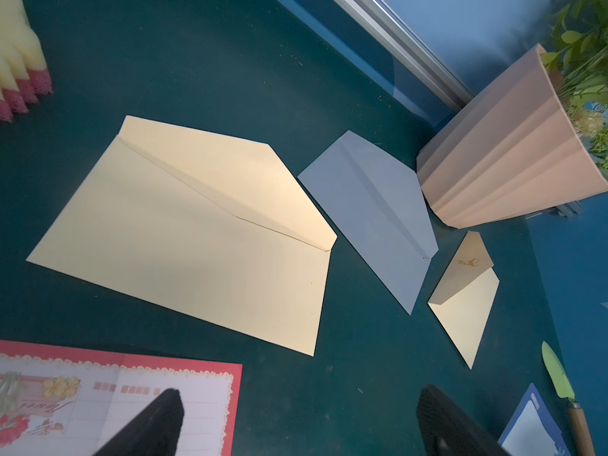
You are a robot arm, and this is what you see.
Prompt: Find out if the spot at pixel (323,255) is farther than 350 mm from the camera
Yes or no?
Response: no

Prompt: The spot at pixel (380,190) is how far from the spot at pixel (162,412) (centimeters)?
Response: 34.5 cm

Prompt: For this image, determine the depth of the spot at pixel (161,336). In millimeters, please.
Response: 176 mm

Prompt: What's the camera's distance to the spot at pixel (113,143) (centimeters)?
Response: 20.1 cm

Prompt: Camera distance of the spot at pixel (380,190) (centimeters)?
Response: 36.8 cm

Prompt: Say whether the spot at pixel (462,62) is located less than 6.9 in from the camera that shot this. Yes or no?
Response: no

